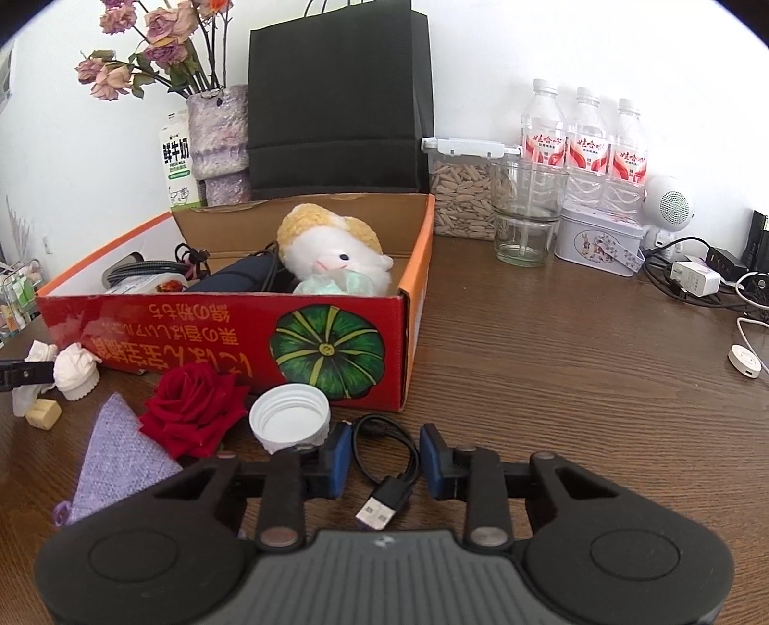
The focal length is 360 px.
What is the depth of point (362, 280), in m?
0.19
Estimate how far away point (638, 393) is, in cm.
19.4
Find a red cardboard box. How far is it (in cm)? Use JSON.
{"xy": [230, 346], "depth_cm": 18.1}
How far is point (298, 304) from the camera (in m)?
0.16
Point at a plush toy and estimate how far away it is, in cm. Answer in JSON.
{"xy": [332, 250], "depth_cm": 23.8}
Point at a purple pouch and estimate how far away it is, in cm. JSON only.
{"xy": [115, 461], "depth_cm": 13.1}
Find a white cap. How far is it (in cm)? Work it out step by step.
Location: (288, 418)
Edge pixels: (249, 424), (330, 409)
Apparent size = √((330 − 249)² + (424 − 409)²) = 82 px
Actual size ≈ 4.1 cm
Depth = focal length × actual size ÷ apparent size = 360 × 4.1 ÷ 82 = 18.0 cm
